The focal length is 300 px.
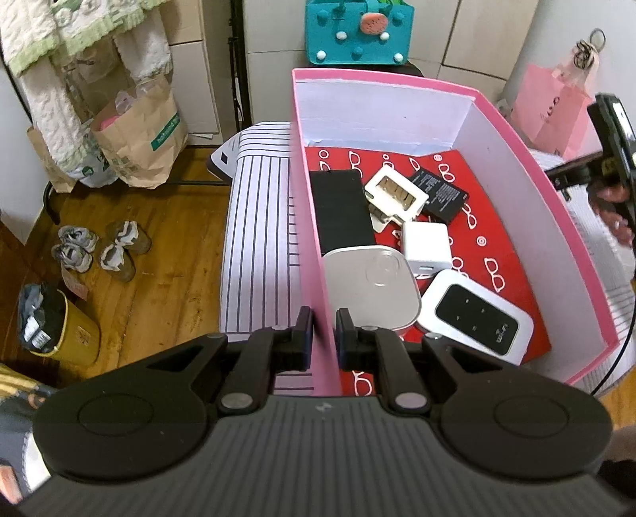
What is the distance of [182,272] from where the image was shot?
3.177ft

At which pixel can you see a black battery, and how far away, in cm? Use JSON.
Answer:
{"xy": [438, 194], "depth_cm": 28.4}

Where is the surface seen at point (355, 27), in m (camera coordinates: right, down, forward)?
(0.094, -0.595, 0.644)

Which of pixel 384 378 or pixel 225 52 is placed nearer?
pixel 384 378

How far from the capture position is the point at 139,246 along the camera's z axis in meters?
0.976

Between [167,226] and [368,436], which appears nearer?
[368,436]

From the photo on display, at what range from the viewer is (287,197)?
287 mm

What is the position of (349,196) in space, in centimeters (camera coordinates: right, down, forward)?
(2.5, -4.4, 26.4)

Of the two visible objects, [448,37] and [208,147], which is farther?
[208,147]

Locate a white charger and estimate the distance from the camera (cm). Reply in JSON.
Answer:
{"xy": [427, 247], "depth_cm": 24.3}

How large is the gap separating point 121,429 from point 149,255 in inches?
44.61

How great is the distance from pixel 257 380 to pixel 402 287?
0.548ft

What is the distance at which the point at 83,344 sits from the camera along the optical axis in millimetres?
669

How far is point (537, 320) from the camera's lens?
8.09 inches

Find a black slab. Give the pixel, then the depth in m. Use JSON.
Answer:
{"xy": [342, 210], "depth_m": 0.255}

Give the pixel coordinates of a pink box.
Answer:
[313,222]

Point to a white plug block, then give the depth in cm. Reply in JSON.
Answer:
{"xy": [398, 193], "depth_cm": 26.9}

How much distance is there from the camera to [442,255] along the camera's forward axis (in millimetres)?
238

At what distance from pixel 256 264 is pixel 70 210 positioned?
1.455 meters

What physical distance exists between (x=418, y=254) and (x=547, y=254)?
12.1 centimetres

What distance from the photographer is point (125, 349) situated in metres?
0.795

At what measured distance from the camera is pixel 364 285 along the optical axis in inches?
8.38

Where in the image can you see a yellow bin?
(67, 325)
